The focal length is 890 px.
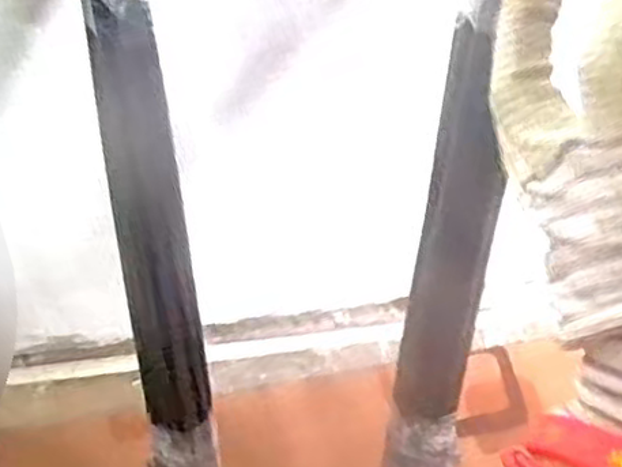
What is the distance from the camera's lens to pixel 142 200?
32.23 inches

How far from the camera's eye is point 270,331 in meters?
1.380

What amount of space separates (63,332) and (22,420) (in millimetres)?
134

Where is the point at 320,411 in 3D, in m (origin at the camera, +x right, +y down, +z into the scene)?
(0.015, 0.277, 1.380)

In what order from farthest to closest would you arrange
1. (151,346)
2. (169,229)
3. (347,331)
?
(347,331) > (151,346) > (169,229)

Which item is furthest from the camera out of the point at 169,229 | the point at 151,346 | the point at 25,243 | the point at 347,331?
the point at 347,331

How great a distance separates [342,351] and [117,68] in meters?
0.750

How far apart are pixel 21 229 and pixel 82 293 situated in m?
0.145

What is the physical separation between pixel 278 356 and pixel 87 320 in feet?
0.949

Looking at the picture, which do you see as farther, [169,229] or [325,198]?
[325,198]

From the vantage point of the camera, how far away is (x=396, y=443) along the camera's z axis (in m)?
1.113

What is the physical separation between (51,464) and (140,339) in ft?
1.421

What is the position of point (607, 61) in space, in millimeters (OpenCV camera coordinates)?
(76, -44, 225)

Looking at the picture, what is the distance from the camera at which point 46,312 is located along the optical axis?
50.68 inches

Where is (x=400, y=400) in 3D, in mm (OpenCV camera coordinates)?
(112, 208, 1101)

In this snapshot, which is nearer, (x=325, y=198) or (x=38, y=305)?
(x=38, y=305)

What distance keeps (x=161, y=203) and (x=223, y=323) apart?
0.649 m

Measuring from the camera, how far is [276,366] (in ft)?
4.494

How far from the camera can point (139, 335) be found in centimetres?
94.3

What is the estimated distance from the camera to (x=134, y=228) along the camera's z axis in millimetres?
851

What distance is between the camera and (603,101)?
8.96 inches

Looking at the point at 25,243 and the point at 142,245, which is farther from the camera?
the point at 25,243

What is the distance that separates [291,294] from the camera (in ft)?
4.777
